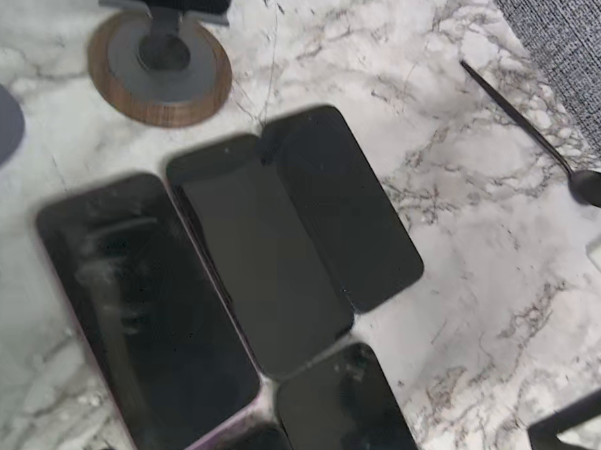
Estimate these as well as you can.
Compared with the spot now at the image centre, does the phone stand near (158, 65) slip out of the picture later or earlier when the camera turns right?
earlier
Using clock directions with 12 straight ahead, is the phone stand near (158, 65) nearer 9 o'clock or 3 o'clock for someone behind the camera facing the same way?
9 o'clock
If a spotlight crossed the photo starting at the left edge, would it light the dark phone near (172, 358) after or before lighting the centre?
before
